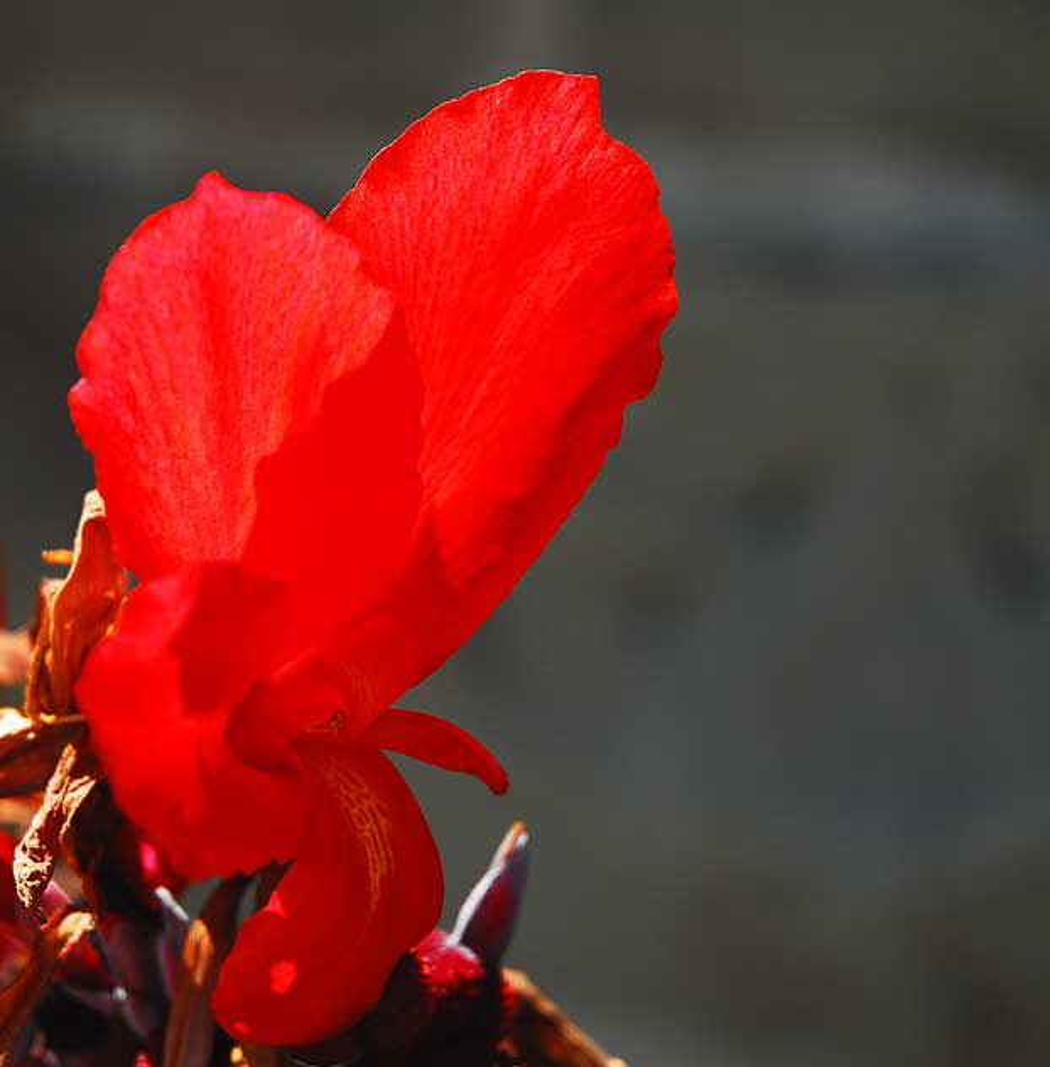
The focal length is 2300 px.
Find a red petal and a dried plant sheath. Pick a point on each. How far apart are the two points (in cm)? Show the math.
Red petal: pixel (507, 331), depth ≈ 23.5 cm
Dried plant sheath: pixel (73, 615), depth ≈ 24.6 cm
Offset across the image ≈ 5.5 cm
Depth offset = 24.6 - 23.5 = 1.1 cm
Straight-line distance = √(offset across the image² + depth offset²) = √(5.5² + 1.1²) = 5.6 cm
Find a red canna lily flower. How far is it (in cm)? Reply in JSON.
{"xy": [348, 498], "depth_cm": 23.1}
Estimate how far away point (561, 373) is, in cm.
23.5
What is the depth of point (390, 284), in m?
0.23
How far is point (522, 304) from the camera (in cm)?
23.4
